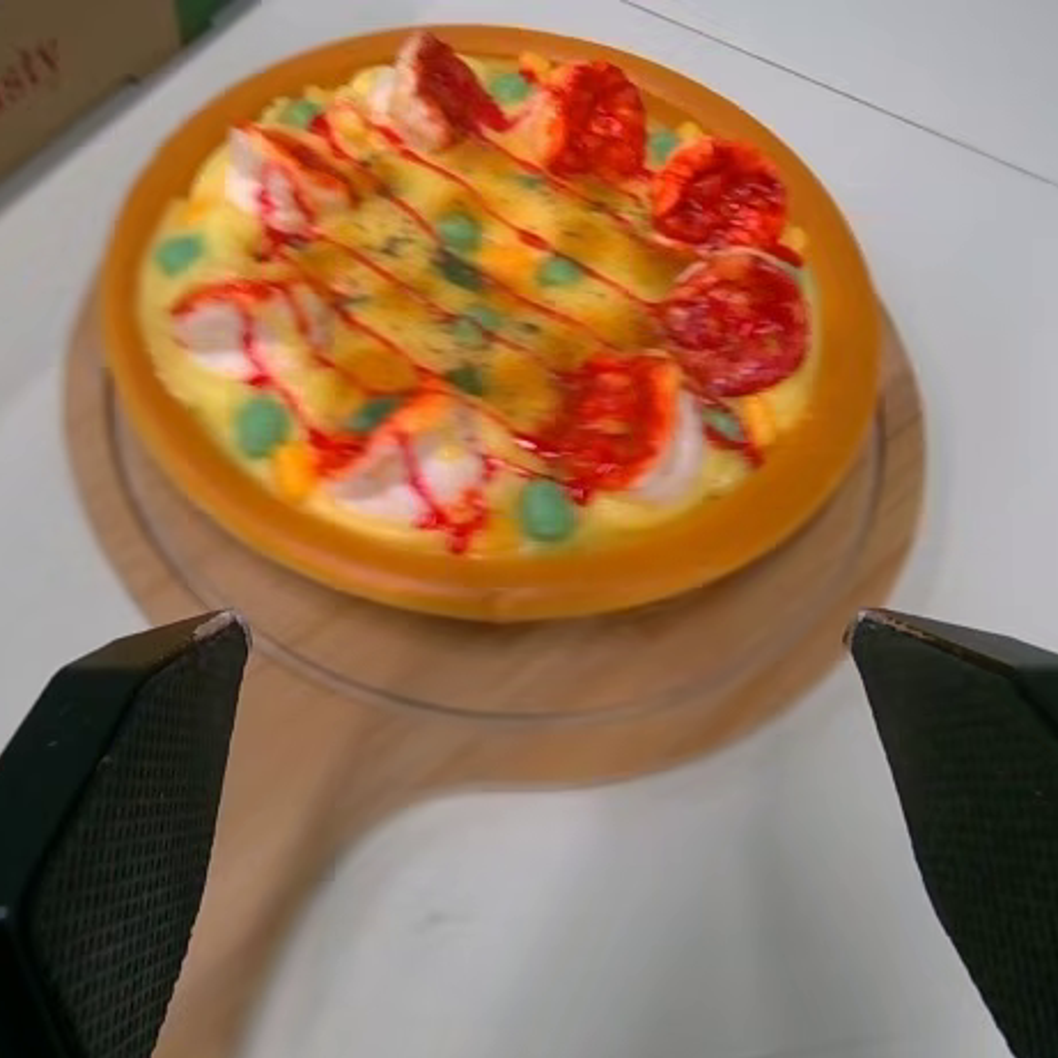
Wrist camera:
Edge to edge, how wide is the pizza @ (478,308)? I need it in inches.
Approx. 5.6 inches

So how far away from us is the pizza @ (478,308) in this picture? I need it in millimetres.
Approx. 186 millimetres

